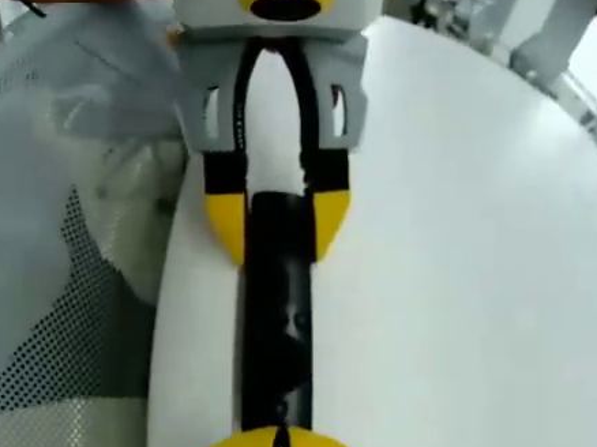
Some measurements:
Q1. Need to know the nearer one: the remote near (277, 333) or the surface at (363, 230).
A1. the remote near (277, 333)

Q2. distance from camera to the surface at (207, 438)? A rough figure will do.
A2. approximately 118 millimeters

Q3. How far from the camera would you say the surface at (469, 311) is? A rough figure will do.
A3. approximately 180 millimeters

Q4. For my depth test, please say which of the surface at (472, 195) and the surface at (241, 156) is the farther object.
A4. the surface at (472, 195)

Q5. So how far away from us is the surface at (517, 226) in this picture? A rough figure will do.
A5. approximately 236 millimeters

